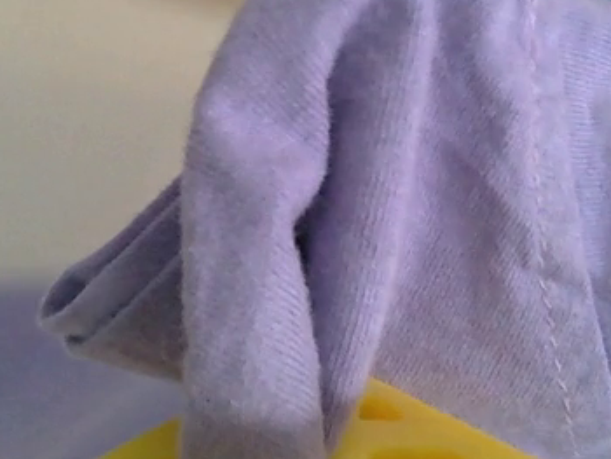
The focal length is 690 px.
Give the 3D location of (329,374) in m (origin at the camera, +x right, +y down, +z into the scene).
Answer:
(0.002, 0.015, 0.075)

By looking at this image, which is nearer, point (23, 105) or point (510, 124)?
point (510, 124)

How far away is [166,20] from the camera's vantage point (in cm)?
40.5

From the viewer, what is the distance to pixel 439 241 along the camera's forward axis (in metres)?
0.096

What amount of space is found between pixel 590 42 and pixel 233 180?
5.9 centimetres

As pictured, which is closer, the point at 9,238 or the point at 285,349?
the point at 285,349

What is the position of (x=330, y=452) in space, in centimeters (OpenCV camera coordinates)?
(0.3, 2.3, 7.2)

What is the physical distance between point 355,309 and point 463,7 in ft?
0.140

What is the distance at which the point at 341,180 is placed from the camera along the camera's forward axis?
0.078 metres

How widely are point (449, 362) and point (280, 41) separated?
0.174 ft

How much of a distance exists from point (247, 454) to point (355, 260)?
23 mm

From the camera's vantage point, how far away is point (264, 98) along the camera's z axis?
2.87 inches

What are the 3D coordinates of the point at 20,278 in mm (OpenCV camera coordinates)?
(-111, 19, 270)

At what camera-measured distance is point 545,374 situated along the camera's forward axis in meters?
0.100

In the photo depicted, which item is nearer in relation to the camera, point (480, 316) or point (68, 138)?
point (480, 316)

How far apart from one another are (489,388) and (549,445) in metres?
0.015

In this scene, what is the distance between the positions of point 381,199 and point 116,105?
0.294 meters

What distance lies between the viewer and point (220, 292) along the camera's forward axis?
0.067 metres

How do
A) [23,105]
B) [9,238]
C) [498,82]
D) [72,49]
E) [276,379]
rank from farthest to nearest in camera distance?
[72,49] → [23,105] → [9,238] → [498,82] → [276,379]

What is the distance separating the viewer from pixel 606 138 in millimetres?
98

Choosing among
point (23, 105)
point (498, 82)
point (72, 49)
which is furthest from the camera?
point (72, 49)

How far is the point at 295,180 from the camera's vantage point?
73mm

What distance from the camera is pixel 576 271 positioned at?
0.096m
